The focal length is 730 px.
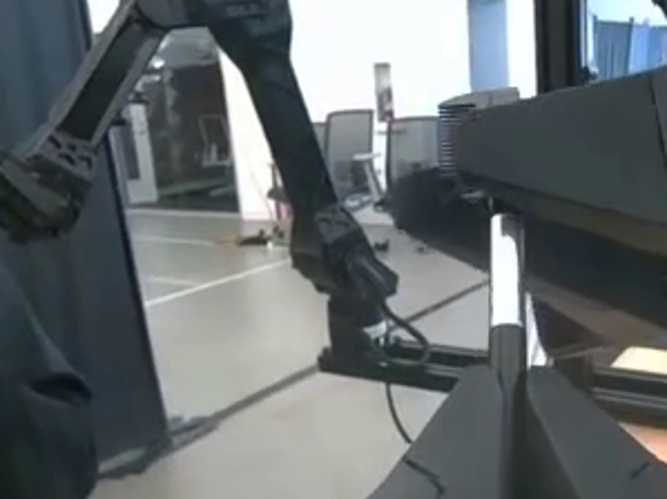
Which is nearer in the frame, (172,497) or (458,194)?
(458,194)

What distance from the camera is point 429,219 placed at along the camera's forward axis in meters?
0.15

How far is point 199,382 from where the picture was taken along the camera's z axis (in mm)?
3068

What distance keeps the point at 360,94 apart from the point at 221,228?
4.343ft

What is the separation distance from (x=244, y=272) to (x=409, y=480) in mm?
4686

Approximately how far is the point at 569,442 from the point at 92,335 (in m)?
2.41

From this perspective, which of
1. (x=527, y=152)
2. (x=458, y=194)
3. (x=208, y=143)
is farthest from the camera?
(x=208, y=143)

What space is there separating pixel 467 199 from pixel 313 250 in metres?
0.58

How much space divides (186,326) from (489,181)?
12.621ft

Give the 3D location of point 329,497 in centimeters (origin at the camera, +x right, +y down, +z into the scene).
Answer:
(-0.9, 71.4, 207.5)

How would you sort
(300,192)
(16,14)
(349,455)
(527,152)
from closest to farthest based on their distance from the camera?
(527,152) → (300,192) → (16,14) → (349,455)

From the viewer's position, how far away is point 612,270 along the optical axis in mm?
159

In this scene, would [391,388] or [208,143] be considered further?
[208,143]

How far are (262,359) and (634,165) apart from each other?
319.1 cm

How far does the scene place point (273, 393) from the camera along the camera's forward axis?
2.88 m

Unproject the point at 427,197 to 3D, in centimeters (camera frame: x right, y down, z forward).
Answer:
(2.0, -1.1, 14.8)

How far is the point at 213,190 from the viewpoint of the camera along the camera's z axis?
508.4cm

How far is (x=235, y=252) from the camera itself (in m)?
5.01

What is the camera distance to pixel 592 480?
0.07 m

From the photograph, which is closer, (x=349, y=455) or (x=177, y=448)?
(x=349, y=455)

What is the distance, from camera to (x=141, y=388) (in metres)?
2.50

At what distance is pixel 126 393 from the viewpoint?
8.017 feet

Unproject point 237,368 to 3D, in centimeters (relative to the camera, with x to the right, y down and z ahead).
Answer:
(-39.6, 51.1, 316.0)
